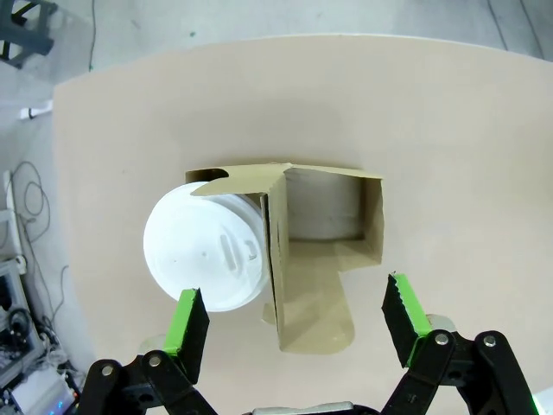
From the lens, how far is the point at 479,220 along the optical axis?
348mm

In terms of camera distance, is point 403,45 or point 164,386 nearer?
point 164,386

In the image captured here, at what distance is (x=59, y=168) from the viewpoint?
0.39 m

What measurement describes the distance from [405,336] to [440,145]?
0.31 metres

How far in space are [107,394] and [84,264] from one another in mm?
407

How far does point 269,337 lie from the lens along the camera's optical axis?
39.5cm

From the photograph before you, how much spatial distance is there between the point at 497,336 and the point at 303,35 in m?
0.36

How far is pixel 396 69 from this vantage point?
32.9cm

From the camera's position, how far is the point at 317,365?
1.302 ft

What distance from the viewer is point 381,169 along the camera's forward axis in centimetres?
35.0

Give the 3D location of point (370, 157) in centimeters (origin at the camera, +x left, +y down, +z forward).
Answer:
(-10.9, -6.3, 34.9)

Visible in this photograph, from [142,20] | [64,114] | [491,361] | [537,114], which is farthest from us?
[142,20]

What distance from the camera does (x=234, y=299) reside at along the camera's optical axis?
20.9 cm

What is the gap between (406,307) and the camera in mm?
106

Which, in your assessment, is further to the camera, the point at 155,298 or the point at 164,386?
the point at 155,298

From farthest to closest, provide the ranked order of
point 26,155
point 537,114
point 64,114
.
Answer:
point 26,155 → point 64,114 → point 537,114

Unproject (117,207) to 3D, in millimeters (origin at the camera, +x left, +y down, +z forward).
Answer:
(213, -6, 385)

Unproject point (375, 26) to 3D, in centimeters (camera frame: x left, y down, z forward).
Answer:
(-37.6, -70.6, 100.6)

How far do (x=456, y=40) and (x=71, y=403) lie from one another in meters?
2.97

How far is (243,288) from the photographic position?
0.672 feet

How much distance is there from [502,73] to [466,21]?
0.99 meters

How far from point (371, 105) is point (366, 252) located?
0.17 m

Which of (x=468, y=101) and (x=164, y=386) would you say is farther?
(x=468, y=101)
